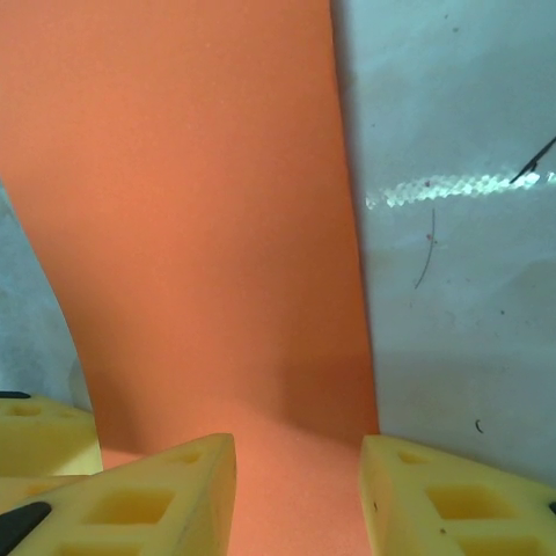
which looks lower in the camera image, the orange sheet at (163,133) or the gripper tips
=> the gripper tips
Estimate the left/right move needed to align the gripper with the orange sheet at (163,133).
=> left: 30 mm
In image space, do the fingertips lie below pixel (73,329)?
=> yes
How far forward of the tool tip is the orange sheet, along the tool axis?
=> ~35 mm
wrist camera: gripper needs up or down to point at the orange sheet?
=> up
